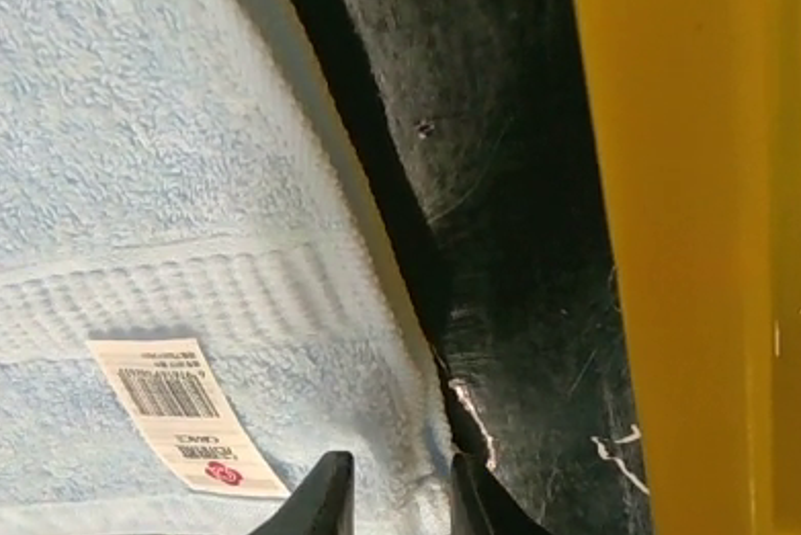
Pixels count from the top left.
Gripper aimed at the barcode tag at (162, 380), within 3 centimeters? no
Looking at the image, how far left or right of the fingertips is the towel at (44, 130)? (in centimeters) left: 6 centimeters
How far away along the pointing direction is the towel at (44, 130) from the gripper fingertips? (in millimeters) 41 millimeters
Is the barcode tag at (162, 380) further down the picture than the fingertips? no
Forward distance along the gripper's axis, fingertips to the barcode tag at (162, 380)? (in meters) 0.03 meters
